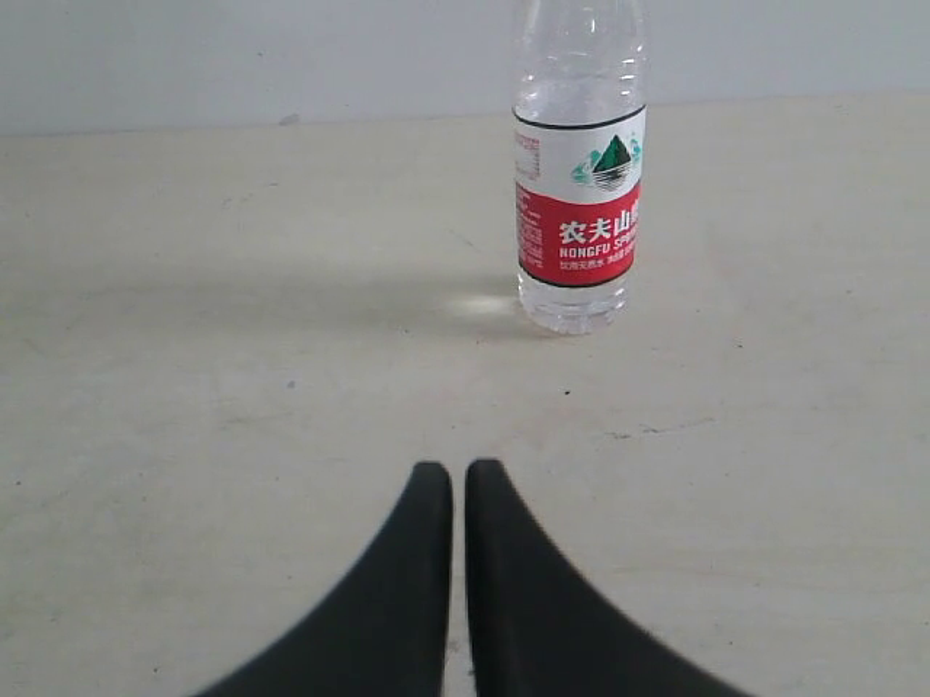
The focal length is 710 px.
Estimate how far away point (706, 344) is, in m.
0.387
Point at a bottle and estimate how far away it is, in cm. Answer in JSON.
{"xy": [579, 105], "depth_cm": 32.1}
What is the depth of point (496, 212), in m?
0.518
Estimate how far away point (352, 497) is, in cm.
32.6
